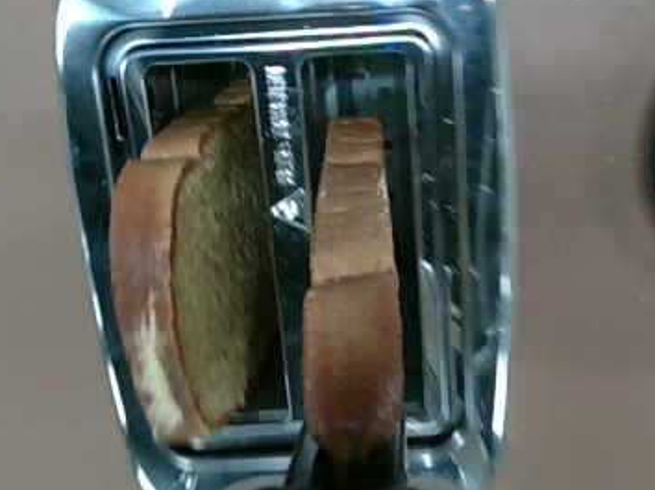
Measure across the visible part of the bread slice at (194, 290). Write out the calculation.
Physical size ≈ 10.4 cm
Endpoints: (174, 122), (211, 431)
Size in pixels = sqrt((211 - 174)^2 + (431 - 122)^2) = 311 px
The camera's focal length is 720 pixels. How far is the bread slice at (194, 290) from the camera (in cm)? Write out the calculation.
Depth = focal length * physical size / size in pixels = 720 * 10.4 / 311 = 24.1 cm
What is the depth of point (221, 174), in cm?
25.3
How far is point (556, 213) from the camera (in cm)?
44.3
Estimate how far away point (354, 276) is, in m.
0.148
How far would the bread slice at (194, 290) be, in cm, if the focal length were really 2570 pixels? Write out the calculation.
Depth = focal length * physical size / size in pixels = 2570 * 10.4 / 311 = 85.9 cm
